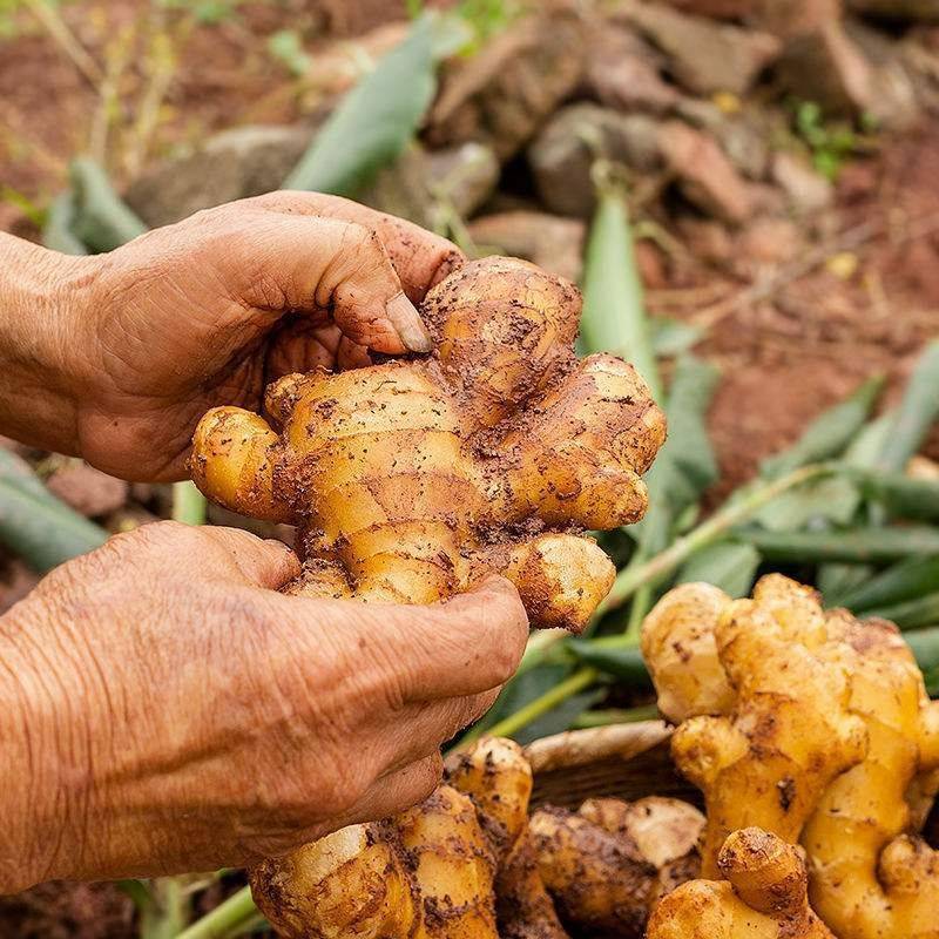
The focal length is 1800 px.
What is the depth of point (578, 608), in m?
0.582
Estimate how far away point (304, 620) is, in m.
0.523
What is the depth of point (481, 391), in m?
0.606
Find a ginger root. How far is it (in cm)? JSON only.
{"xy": [452, 456], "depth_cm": 59.6}
